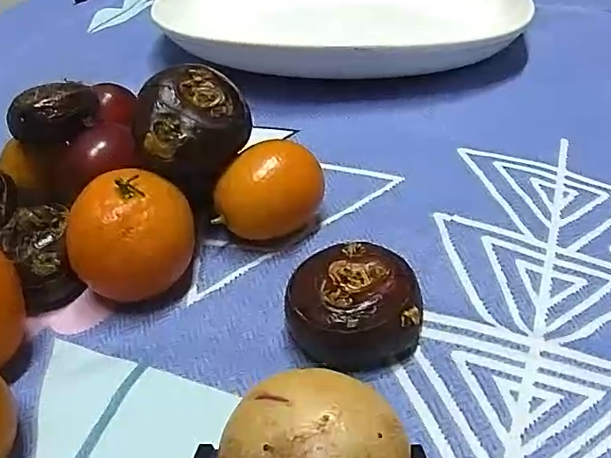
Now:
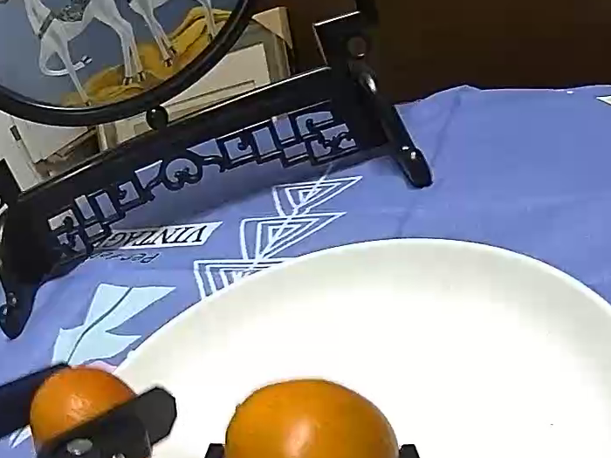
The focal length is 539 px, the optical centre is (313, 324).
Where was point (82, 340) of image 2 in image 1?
out of view
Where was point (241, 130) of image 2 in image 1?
out of view
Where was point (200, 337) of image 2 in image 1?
out of view
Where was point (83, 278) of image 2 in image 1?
out of view
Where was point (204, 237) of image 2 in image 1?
out of view
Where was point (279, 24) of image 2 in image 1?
out of view
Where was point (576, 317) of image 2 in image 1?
out of view
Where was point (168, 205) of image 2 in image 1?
out of view
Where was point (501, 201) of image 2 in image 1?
out of view
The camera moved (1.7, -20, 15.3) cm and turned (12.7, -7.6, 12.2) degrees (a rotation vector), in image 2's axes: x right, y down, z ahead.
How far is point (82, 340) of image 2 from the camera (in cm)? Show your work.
In image 1: out of view, so can't triangulate
Estimated depth ~ 37.3 cm
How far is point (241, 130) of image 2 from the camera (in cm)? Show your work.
In image 1: out of view, so can't triangulate
Estimated depth ~ 43.6 cm
